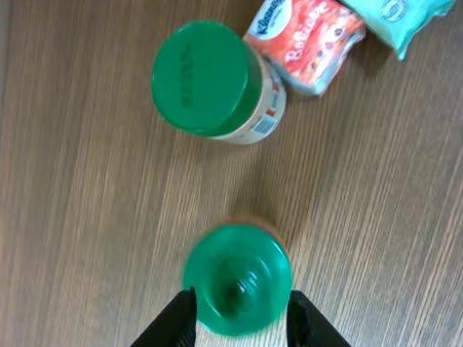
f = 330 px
Operator: Give me the side offset to the pale green packet seen at (395, 18), measured from the fingertips. A rough figure will do. Spell it out.
Robot: right: four inches
Operator: Given the gripper's current pointing direction, how far ahead of the fingertips is the pale green packet seen at (395, 18)? A rough figure will do. Spell it out.
Robot: six inches
Operator: vertical gripper-frame offset to the pale green packet seen at (395, 18)? A rough figure will do. Spell it out.
Robot: up: three inches
